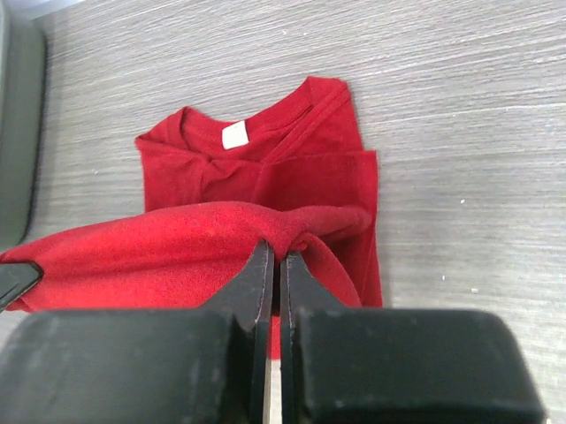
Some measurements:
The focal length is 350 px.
Compared with the spot at 59,302, is the spot at 323,401 closer to the camera? (yes/no)
Yes.
How much distance lies between the spot at 452,207 and the spot at 379,237, point to point?
0.057 m.
dist the spot at 273,49 to the spot at 172,157?
0.144 m.
Give me the direct distance from the spot at 520,291 to the spot at 323,401.
0.260 m.
